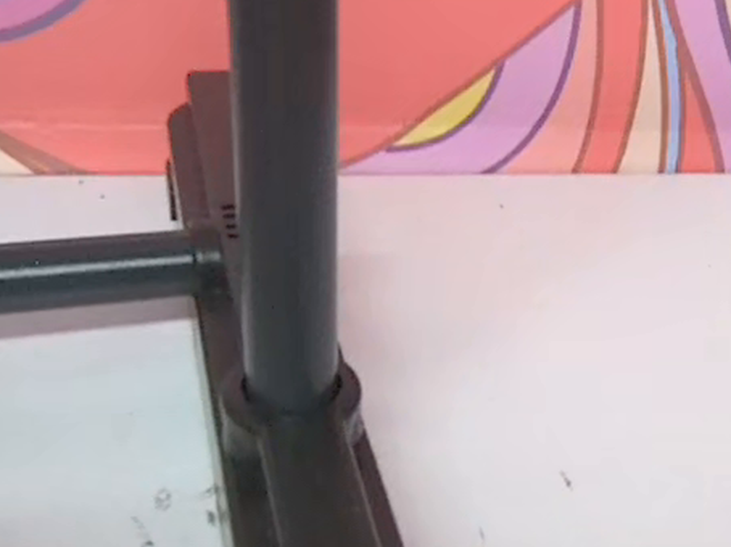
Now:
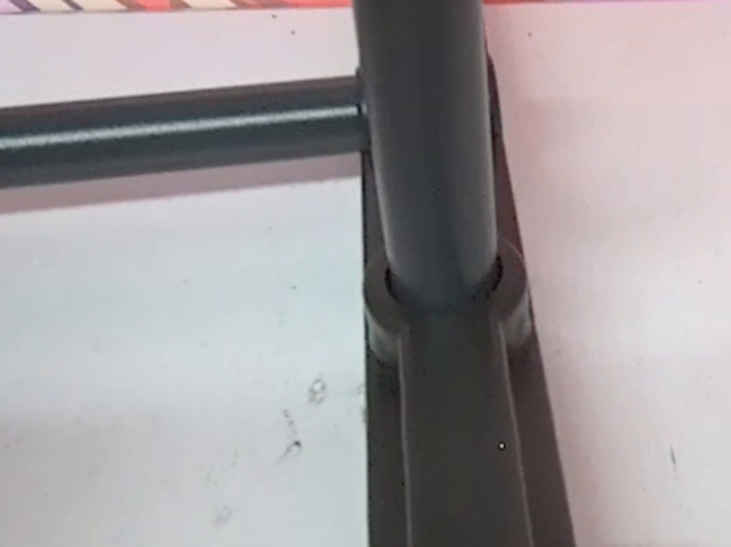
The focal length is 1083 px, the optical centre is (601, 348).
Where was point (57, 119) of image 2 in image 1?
out of view
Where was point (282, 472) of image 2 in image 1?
out of view
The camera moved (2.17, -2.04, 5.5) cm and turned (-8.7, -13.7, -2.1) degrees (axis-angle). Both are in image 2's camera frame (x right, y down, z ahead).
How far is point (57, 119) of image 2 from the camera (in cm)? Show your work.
Match in image 1: out of view, so can't triangulate
Estimated depth ~ 27.2 cm
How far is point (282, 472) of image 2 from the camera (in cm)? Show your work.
Match in image 1: out of view, so can't triangulate
Estimated depth ~ 23.8 cm
